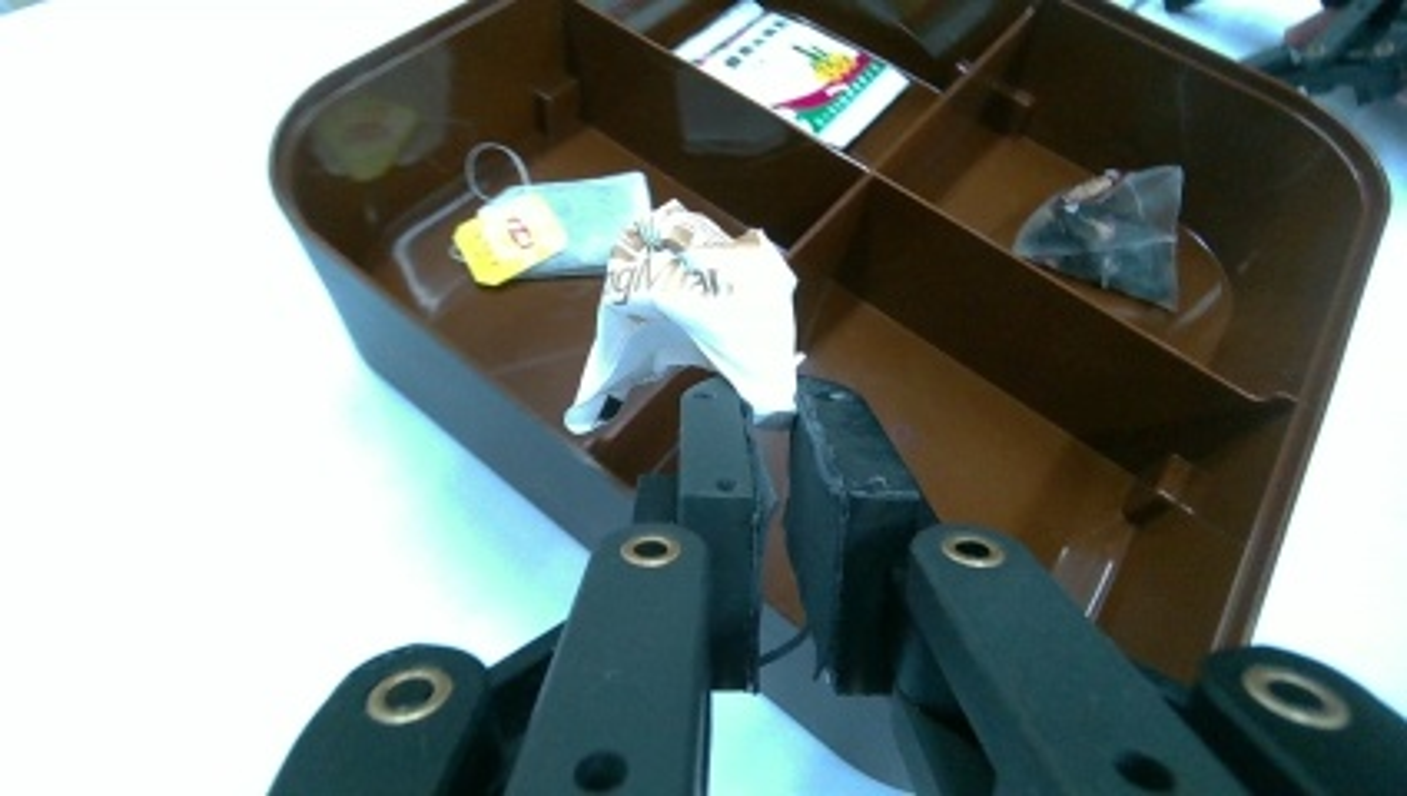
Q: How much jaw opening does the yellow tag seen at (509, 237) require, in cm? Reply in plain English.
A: Somewhere near 3.3 cm.
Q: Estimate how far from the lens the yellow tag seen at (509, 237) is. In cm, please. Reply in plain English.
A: Around 23.7 cm.
